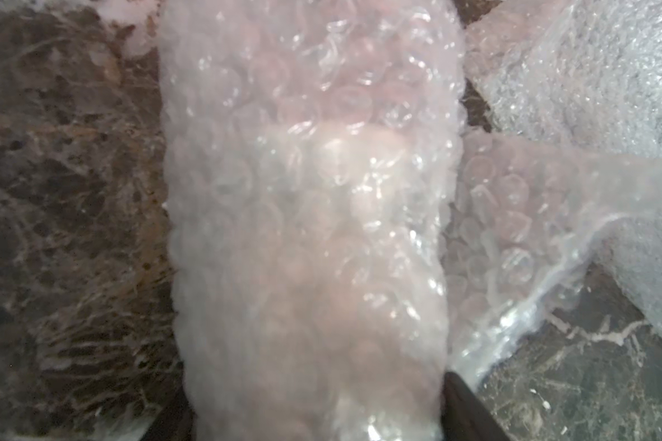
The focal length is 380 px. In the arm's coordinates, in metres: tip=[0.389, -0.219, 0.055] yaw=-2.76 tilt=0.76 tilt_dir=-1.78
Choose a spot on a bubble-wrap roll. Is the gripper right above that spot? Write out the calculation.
Bubble-wrap roll: pixel (310, 53)
Going straight down, the gripper lands at: (322, 393)
Error right in the image ≈ -0.014 m
Error up in the image ≈ 0.072 m
Image right, in the arm's axes = (cos(yaw), sin(yaw)) = (cos(-2.76), sin(-2.76)) = (-0.928, -0.372)
Image up, in the arm's axes = (-sin(yaw), cos(yaw)) = (0.372, -0.928)
Move = error right * image right + error up * image up = -0.014 * (-0.928, -0.372) + 0.072 * (0.372, -0.928) = (0.040, -0.062) m
Goal = tip + move = (0.389, -0.219) + (0.040, -0.062) = (0.429, -0.281) m
Length of the move = sqrt(0.040^2 + (-0.062)^2) = 0.074 m
Lined up (within 0.02 m)? 0.074 >= 0.02, so no
